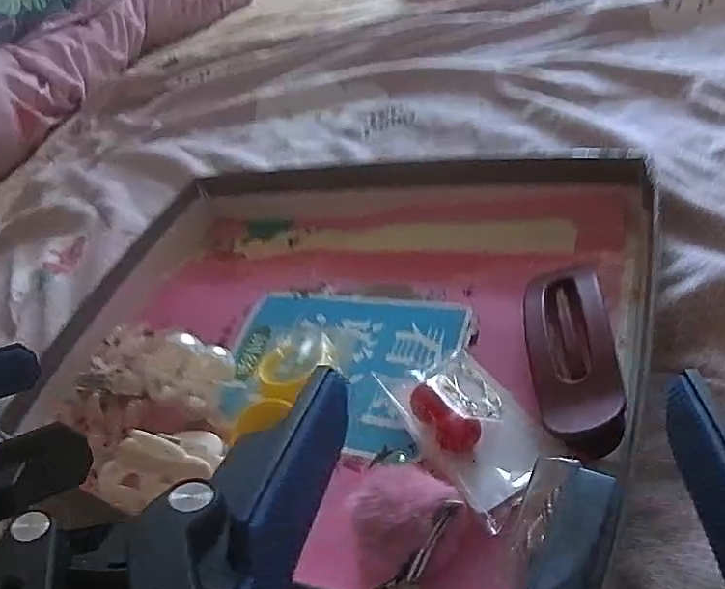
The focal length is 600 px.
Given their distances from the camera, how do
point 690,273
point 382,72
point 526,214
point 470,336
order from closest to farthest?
point 690,273
point 470,336
point 526,214
point 382,72

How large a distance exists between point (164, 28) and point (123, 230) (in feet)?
2.705

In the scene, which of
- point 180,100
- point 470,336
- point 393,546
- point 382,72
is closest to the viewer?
point 393,546

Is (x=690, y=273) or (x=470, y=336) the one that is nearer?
(x=690, y=273)

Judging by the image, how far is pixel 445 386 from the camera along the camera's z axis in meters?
0.223

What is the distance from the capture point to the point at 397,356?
0.268 metres

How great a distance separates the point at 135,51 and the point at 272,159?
78.1 centimetres

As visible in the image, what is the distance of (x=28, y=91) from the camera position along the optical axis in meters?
0.824

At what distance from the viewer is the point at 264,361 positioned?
11.13 inches

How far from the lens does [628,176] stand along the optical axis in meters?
0.266

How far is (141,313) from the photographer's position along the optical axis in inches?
14.38

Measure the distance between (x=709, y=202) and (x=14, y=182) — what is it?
849mm

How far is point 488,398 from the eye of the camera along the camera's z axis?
22.3cm

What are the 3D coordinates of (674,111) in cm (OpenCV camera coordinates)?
(20.1, -12.0, 33.6)

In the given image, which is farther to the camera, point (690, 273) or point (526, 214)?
point (526, 214)

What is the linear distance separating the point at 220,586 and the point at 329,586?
14.3 cm

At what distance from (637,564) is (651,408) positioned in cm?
6.3

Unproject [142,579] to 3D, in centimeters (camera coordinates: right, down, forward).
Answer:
(-3.1, 3.7, 6.8)

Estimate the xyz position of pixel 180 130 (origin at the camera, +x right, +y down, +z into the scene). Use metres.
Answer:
(-0.203, -0.167, 0.603)

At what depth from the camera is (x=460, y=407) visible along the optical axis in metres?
0.214

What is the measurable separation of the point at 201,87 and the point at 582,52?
1.513 feet

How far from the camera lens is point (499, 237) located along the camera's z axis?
0.304m

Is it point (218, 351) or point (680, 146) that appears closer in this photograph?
point (218, 351)
